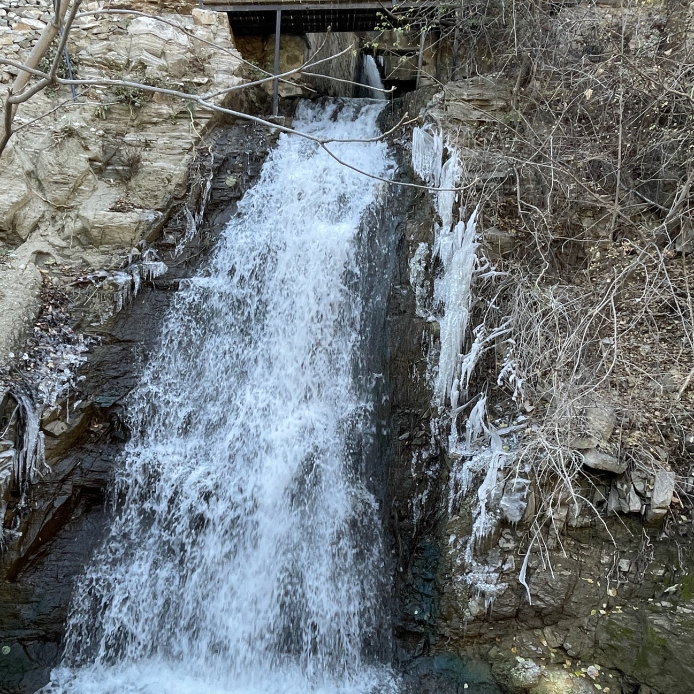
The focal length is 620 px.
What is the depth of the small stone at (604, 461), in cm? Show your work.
Edges: (581, 453), (625, 470)
True size: about 37.7 cm
Apparent size = sqrt((625 - 581)^2 + (470 - 453)^2) = 47 px
Depth = focal length * true size / apparent size = 620 * 37.7 / 47 = 497.3 cm
